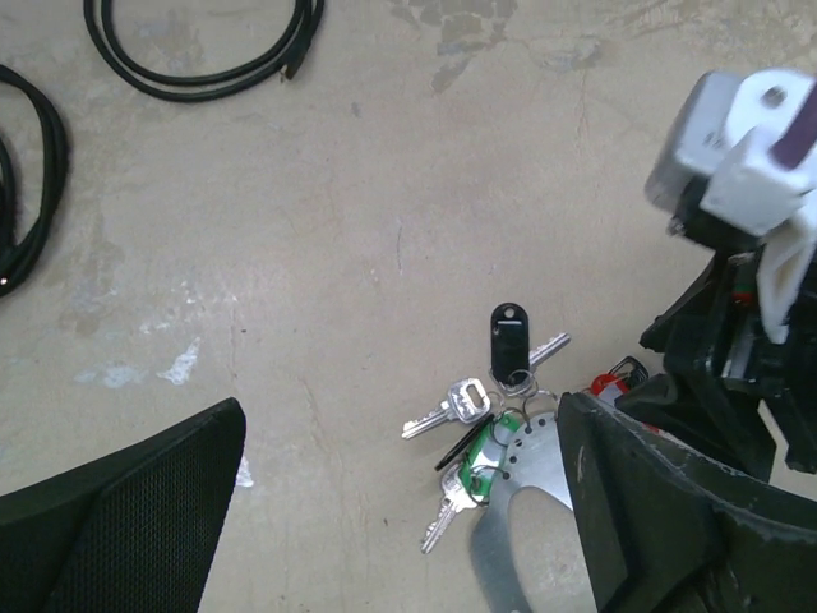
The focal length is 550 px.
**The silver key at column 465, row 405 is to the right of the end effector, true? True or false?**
True

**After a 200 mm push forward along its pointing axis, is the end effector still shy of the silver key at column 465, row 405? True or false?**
False

